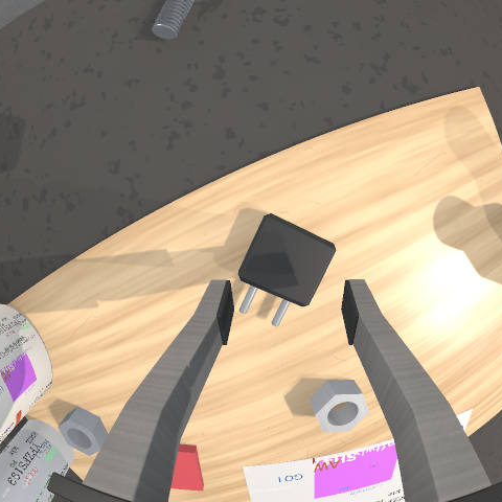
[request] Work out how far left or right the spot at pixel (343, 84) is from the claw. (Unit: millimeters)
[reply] Right 32 millimeters.
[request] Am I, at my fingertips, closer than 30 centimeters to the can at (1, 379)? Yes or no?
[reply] Yes.
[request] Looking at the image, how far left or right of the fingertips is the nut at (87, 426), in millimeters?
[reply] Left 135 millimeters.
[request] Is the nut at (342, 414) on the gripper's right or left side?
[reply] Right.
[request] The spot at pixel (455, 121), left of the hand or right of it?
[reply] Right.
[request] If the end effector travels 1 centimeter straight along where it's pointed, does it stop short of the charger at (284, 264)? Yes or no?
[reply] Yes.
